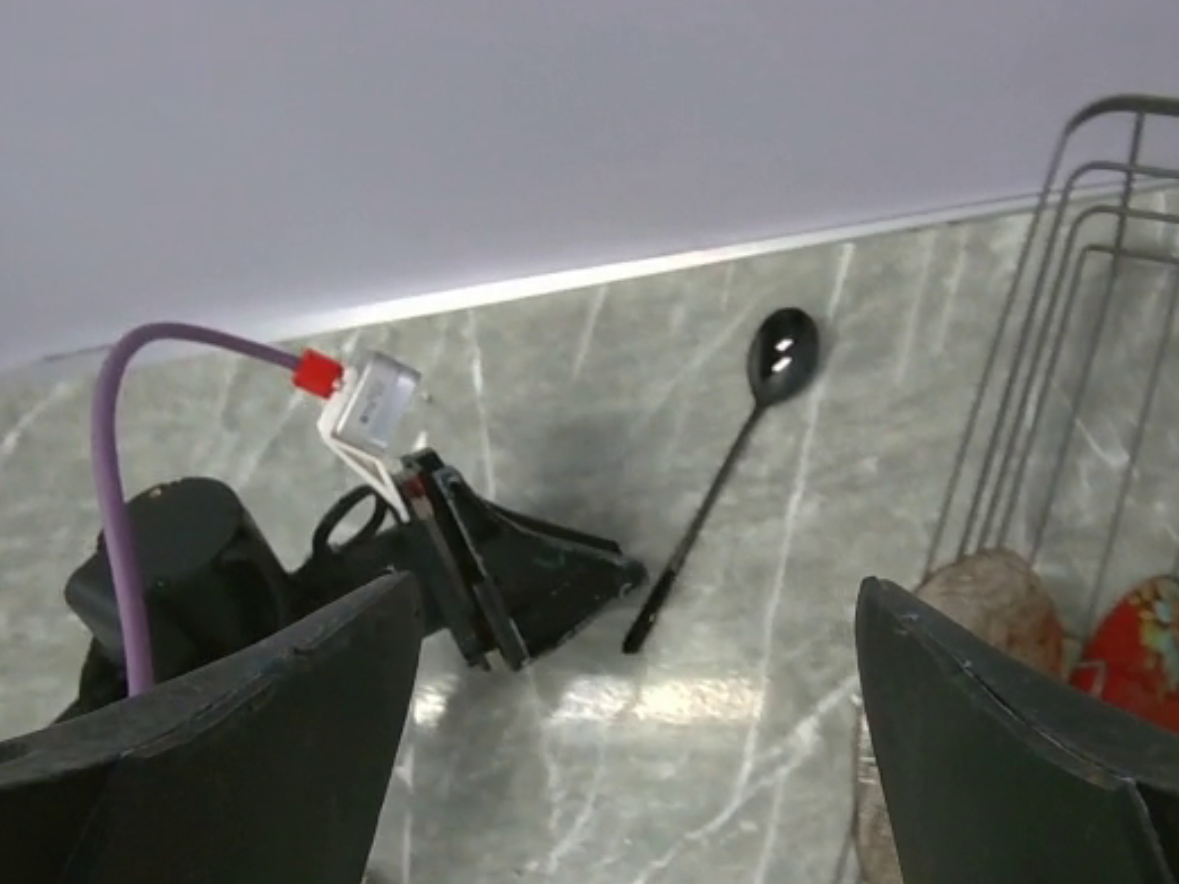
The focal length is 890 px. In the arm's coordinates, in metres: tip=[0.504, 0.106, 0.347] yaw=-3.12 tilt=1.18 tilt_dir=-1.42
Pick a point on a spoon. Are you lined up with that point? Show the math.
Spoon: pixel (786, 342)
Where the gripper would land, going straight down: (865, 702)
Error right in the picture ≈ -0.027 m
Error up in the picture ≈ 0.190 m
Picture right, in the arm's axes = (cos(yaw), sin(yaw)) = (cos(-3.12), sin(-3.12)) = (-1.000, -0.022)
Picture up, in the arm's axes = (-sin(yaw), cos(yaw)) = (0.022, -1.000)
Move = error right × picture right + error up × picture up = -0.027 × (-1.000, -0.022) + 0.190 × (0.022, -1.000) = (0.031, -0.189) m
Target = tip + move = (0.504, 0.106) + (0.031, -0.189) = (0.535, -0.083) m
Distance to move = √(0.031² + (-0.189)²) = 0.192 m
Lined up (within 0.02 m)? 0.192 ≥ 0.02, so no
